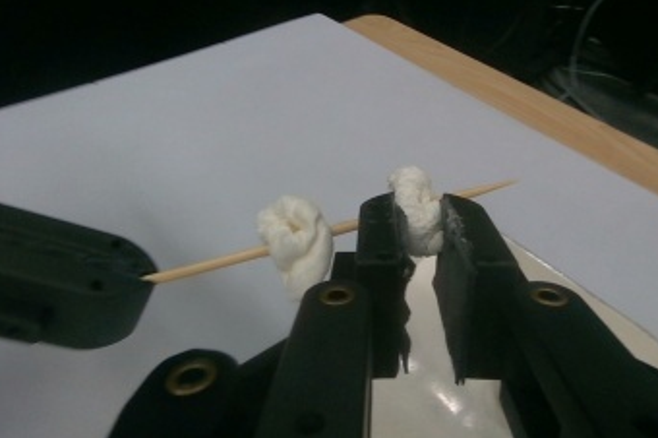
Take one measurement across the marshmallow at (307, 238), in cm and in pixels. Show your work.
Physical size ~ 1.3 cm
Opposite edges: (273, 257), (330, 227)
Size in the image = sqrt((330 - 273)**2 + (257 - 227)**2) = 64 px
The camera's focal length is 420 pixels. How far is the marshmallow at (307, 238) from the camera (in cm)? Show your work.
Depth = focal length * physical size / size in the image = 420 * 1.3 / 64 = 8.5 cm
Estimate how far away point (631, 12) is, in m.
1.491
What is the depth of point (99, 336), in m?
0.098
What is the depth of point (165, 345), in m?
0.209
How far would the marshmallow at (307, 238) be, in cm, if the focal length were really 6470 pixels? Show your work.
Depth = focal length * physical size / size in the image = 6470 * 1.3 / 64 = 131.4 cm
